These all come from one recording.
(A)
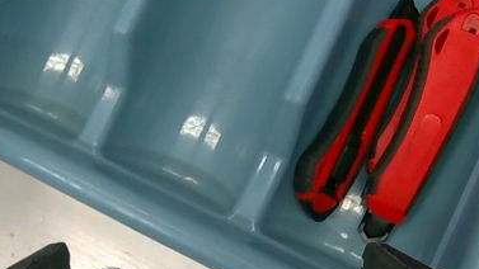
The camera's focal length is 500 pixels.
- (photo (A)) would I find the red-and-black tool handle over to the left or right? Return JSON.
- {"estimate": "right"}
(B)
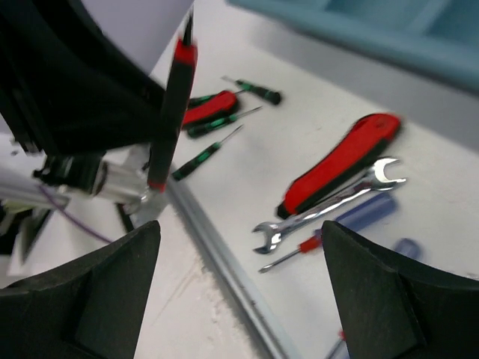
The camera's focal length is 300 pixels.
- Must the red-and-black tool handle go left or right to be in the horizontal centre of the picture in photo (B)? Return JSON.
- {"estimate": "left"}
